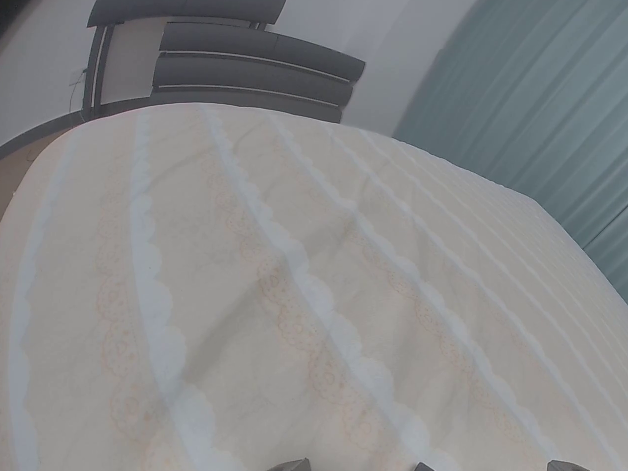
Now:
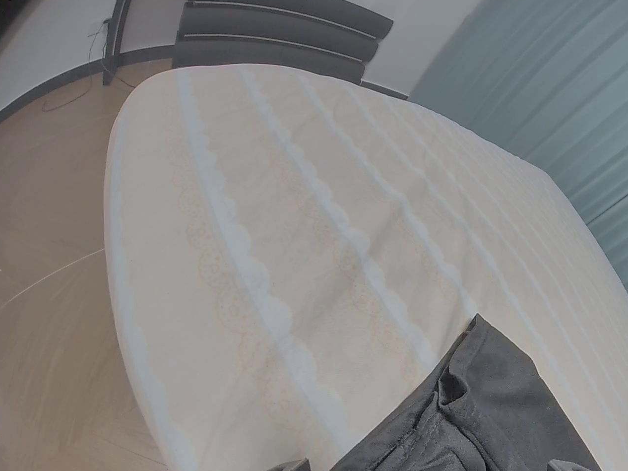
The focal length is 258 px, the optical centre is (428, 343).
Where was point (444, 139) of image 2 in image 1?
[402, 165]
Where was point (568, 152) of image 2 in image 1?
[555, 175]
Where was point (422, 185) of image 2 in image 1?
[346, 224]
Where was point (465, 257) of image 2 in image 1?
[408, 335]
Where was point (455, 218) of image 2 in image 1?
[398, 268]
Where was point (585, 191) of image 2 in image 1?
[578, 214]
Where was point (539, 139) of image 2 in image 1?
[523, 166]
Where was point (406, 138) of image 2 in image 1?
[339, 165]
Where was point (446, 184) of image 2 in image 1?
[392, 218]
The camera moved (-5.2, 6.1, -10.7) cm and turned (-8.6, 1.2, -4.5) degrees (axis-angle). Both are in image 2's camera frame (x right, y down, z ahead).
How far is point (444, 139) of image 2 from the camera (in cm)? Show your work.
Same point in image 1: (402, 165)
Lens distortion: too large to triangulate
Depth ≈ 40.4 cm
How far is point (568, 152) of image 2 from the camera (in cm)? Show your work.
Same point in image 1: (555, 175)
Lens distortion: too large to triangulate
Depth ≈ 114.6 cm
